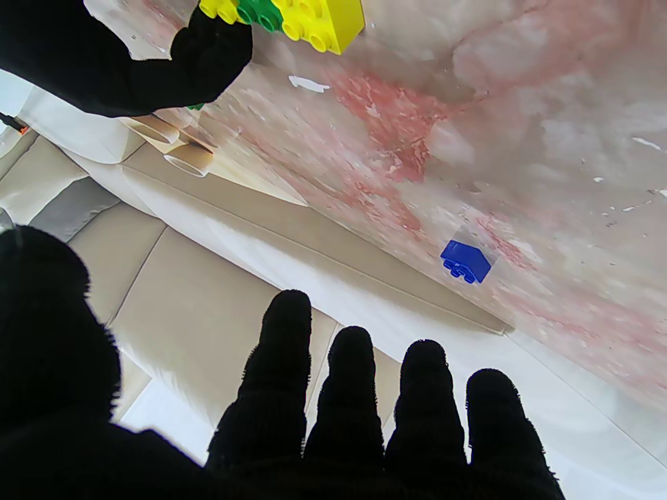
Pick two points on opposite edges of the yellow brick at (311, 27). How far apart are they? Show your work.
Real size ≈ 3.5 cm
Opposite edges: (283, 27), (363, 27)
Size in the image = 363 - 283 = 80 px
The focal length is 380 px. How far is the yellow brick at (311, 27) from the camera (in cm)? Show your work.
Distance = focal length × real size / size in the image = 380 × 3.5 / 80 = 16.6 cm
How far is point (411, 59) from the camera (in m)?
0.170
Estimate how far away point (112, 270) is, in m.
0.665
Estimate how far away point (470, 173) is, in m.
0.223
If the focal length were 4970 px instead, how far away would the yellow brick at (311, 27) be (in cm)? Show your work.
Distance = focal length × real size / size in the image = 4970 × 3.5 / 80 = 217.4 cm
